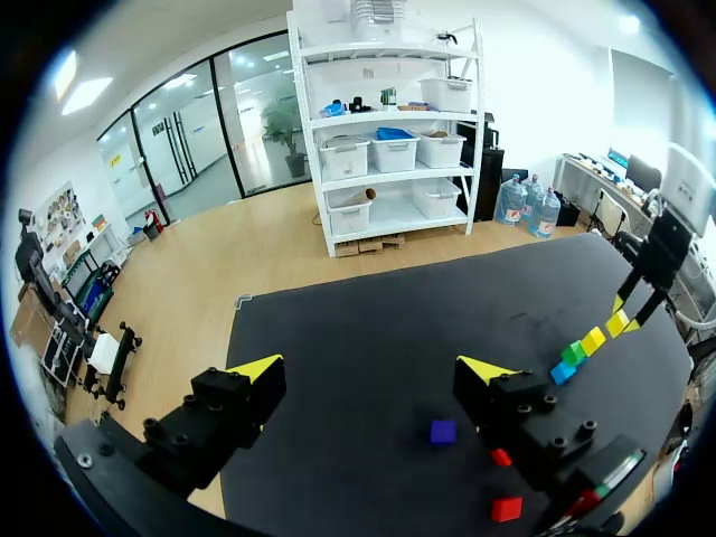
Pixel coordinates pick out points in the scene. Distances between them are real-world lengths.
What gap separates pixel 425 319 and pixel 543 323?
0.784 feet

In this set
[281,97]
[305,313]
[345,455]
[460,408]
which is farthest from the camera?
[281,97]

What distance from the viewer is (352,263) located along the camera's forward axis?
1.66 metres

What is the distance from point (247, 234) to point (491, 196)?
7.565 feet

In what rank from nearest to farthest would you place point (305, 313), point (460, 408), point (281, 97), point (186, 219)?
1. point (460, 408)
2. point (305, 313)
3. point (281, 97)
4. point (186, 219)

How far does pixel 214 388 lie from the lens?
0.06m

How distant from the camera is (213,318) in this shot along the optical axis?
1.34m

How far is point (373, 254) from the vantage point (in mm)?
1711

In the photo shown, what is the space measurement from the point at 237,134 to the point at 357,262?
2.35 m

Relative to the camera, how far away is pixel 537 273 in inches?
17.69

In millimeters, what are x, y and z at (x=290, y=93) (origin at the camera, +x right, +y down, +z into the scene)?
(-923, -2118, 2059)

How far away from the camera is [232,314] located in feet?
4.50

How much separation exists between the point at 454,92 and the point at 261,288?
1.83 metres

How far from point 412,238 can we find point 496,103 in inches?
63.24

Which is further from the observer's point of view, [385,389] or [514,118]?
[514,118]

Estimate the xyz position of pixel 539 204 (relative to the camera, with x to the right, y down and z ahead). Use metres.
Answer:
(1.521, -0.615, 1.625)

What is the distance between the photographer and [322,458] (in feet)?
0.77

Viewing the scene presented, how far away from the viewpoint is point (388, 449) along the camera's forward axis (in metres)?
0.24

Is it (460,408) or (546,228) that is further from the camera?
(546,228)

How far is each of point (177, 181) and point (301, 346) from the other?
3598mm

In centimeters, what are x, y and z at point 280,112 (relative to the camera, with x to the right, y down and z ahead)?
(-106.6, -193.7, 220.4)

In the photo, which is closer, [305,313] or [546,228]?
[305,313]

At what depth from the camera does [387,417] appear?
27.6cm
